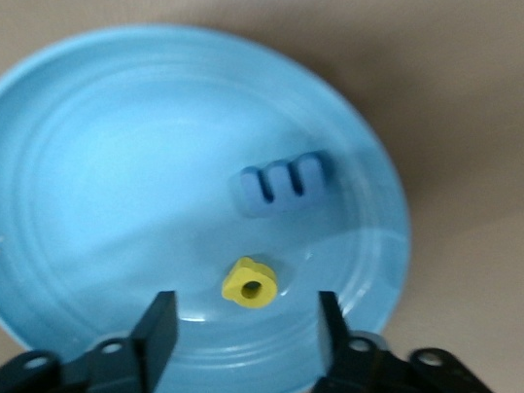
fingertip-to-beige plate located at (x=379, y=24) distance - Not found.
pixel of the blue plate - (x=73, y=181)
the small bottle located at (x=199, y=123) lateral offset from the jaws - Not in this picture.
